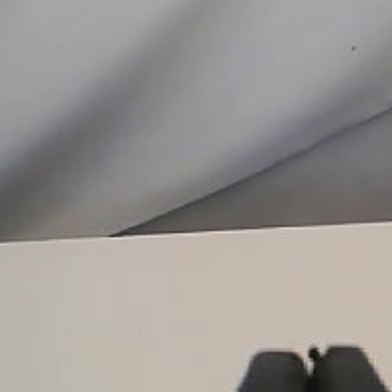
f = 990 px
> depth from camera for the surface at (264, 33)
The distance from the camera to the surface at (264, 33) is 908 millimetres.
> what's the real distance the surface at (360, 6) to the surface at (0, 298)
The surface at (360, 6) and the surface at (0, 298) sit about 450 millimetres from each other.
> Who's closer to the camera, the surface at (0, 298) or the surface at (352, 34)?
In this photo, of the surface at (0, 298) and the surface at (352, 34), the one closer to the camera is the surface at (0, 298).
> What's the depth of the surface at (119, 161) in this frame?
The range from the camera to the surface at (119, 161) is 950 millimetres.
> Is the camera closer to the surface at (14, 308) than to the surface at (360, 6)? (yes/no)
Yes.
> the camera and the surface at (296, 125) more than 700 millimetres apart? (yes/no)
Yes.
